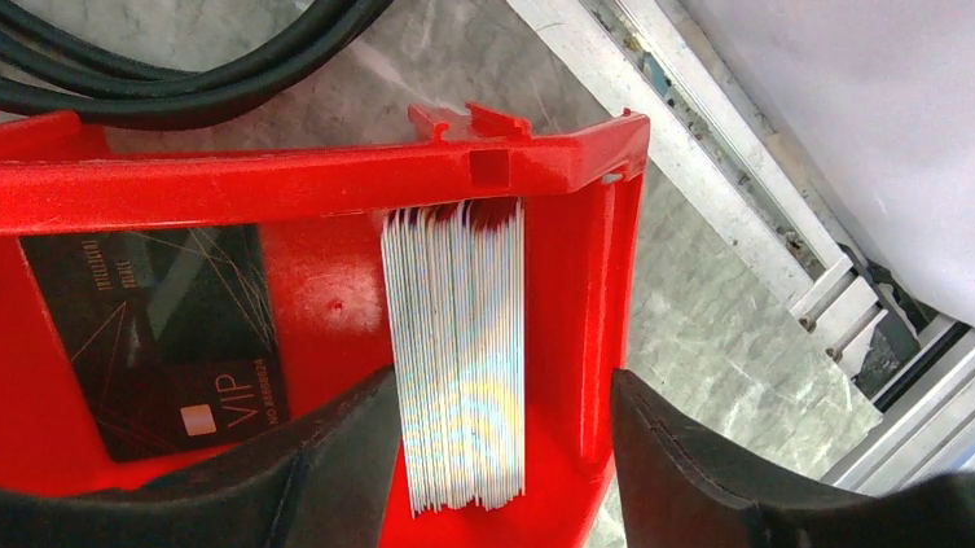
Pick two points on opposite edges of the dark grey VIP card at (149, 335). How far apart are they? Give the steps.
Physical size ≈ 5.7 cm
Edges: (66, 351), (271, 314)
Apparent size = √((271 − 66)² + (351 − 314)²) = 208 px
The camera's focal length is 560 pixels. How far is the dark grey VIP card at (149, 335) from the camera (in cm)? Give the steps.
Distance = focal length × physical size ÷ apparent size = 560 × 5.7 ÷ 208 = 15.3 cm
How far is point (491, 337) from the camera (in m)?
0.149
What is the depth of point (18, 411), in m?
0.145
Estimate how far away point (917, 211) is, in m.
0.230
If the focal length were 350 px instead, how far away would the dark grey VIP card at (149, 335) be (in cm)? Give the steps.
Distance = focal length × physical size ÷ apparent size = 350 × 5.7 ÷ 208 = 9.6 cm
